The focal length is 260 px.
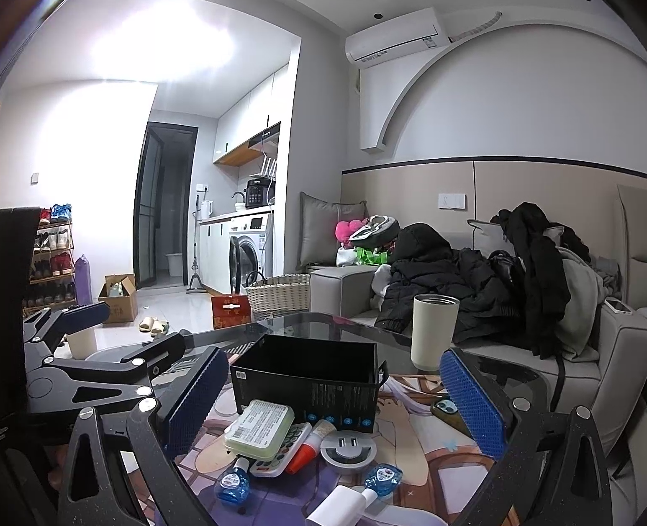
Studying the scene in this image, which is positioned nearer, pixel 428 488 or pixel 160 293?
pixel 428 488

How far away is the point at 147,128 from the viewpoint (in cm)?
237.8

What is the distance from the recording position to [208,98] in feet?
8.14

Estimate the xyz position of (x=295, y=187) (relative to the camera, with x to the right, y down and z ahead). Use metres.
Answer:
(-0.192, -0.511, 1.681)

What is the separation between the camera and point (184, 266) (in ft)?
9.71

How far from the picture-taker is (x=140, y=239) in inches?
103.96

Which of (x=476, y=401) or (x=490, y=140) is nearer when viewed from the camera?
(x=476, y=401)

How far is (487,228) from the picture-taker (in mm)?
996

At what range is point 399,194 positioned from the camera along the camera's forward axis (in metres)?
1.63

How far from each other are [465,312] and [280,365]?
68.5 centimetres

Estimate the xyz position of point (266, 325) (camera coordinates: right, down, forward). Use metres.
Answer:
(-0.153, 0.167, 0.666)

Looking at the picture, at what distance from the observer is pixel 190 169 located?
9.485ft

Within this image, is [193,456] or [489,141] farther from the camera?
[489,141]

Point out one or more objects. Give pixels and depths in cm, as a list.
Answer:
- tabletop [290,324]: 71.6 cm

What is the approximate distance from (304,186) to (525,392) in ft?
5.55

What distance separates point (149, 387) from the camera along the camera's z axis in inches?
3.23

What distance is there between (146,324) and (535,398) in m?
2.13

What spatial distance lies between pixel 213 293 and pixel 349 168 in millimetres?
1997
